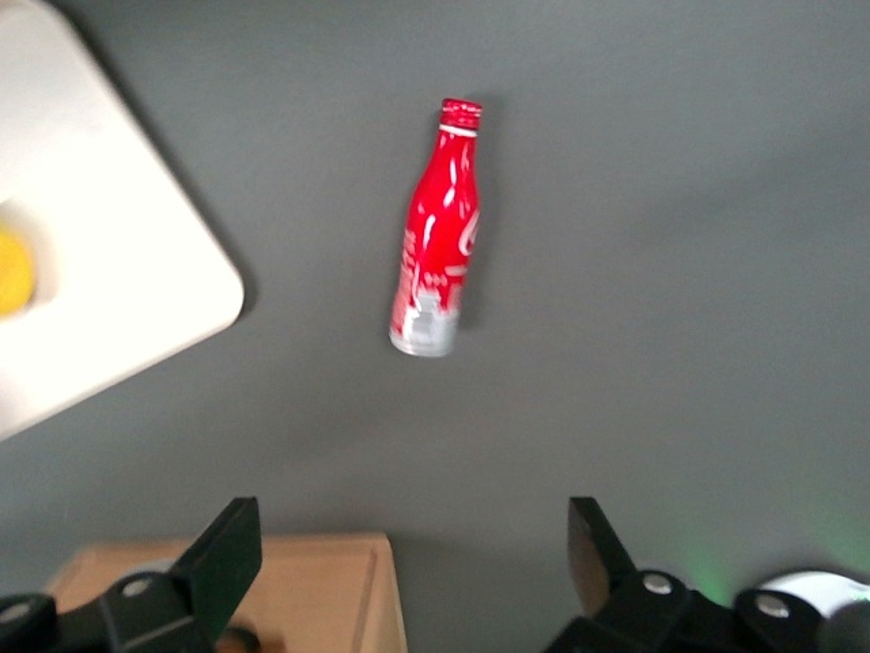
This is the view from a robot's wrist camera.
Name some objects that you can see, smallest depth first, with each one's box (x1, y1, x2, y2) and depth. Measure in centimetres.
red bottle: [390, 99, 481, 356], 37.4 cm
yellow ball: [0, 226, 35, 317], 39.5 cm
white tray: [0, 0, 243, 439], 41.9 cm

